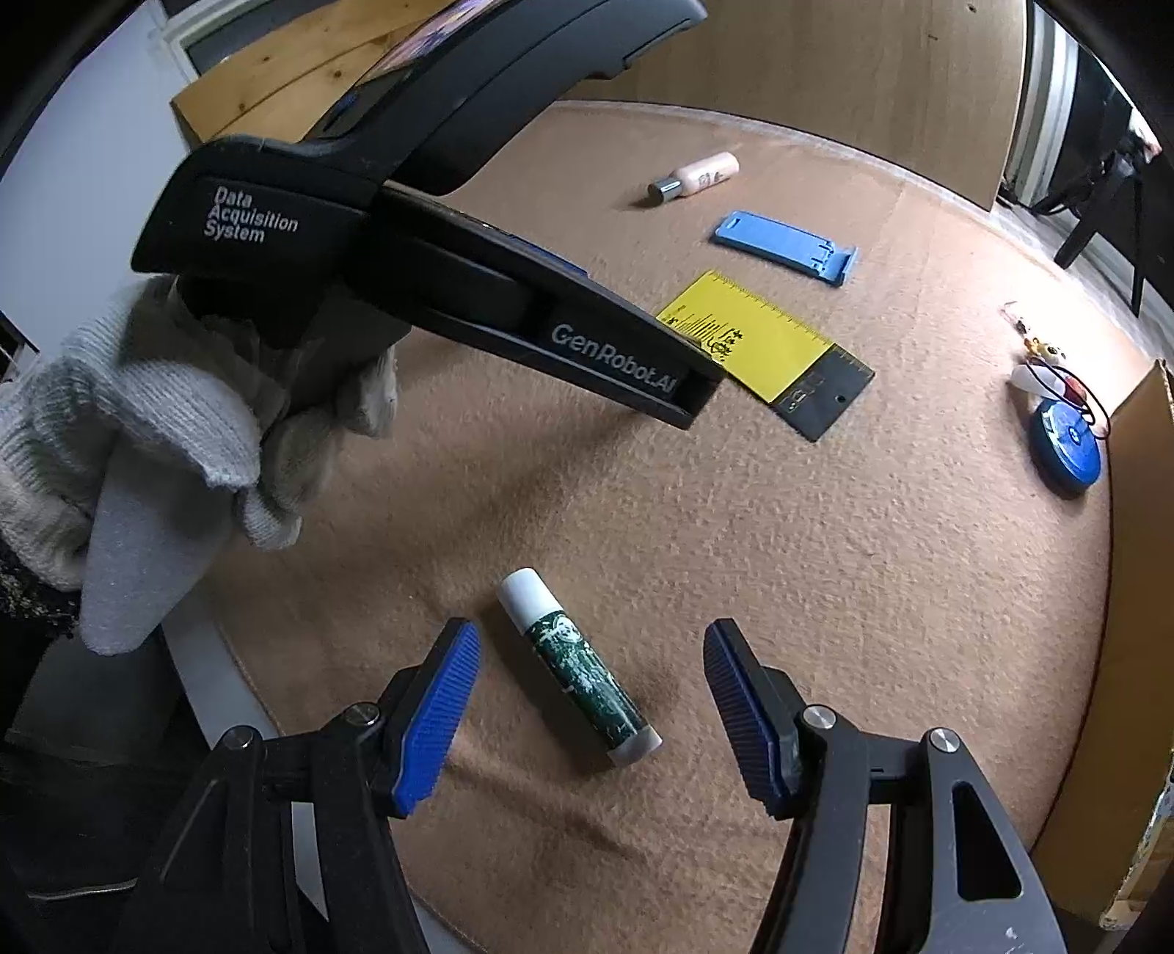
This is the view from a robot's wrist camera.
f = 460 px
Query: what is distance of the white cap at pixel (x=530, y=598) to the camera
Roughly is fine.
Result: 5 in.
